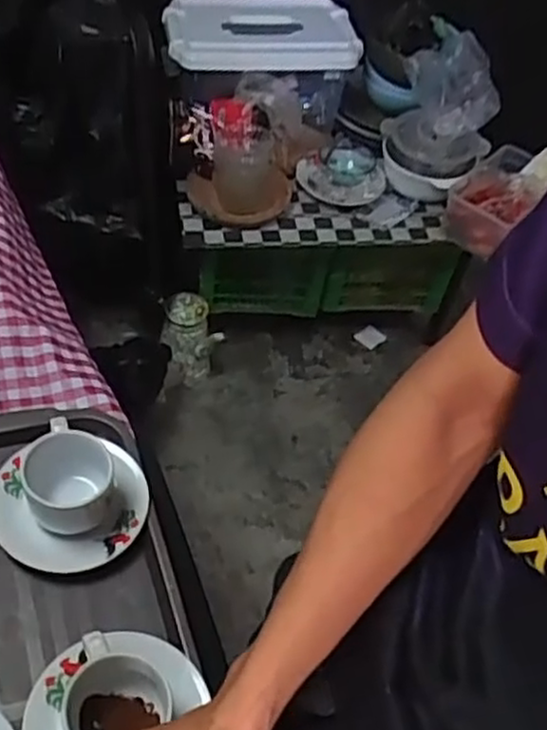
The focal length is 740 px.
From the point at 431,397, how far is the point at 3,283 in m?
0.56

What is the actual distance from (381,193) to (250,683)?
1.27 metres

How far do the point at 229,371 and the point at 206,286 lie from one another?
24.7 centimetres

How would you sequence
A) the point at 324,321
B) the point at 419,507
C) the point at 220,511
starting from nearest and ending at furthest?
the point at 419,507 < the point at 220,511 < the point at 324,321

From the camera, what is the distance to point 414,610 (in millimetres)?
422

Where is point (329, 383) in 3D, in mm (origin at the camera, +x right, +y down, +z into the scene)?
(126, 47, 1725)

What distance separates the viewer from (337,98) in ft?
5.17

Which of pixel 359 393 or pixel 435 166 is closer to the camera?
pixel 435 166

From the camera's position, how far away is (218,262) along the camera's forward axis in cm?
146.5

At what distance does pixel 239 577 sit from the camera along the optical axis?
1.37 meters

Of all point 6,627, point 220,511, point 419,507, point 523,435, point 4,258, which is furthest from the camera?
point 220,511

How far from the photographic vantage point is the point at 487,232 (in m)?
1.50

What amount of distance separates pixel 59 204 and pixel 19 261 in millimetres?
461

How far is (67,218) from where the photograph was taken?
1311 millimetres

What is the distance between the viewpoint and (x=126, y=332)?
161.3cm

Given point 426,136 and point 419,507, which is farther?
point 426,136

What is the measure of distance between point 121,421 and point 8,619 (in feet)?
0.76

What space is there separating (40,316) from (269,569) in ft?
2.58

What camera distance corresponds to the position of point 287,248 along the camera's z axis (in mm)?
1481

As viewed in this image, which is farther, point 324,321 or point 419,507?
point 324,321

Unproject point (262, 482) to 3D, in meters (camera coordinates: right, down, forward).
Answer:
(-0.023, 0.247, 1.525)

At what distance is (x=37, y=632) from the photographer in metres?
0.61

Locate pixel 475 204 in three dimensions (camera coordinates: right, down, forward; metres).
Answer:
(0.377, -0.297, 1.474)
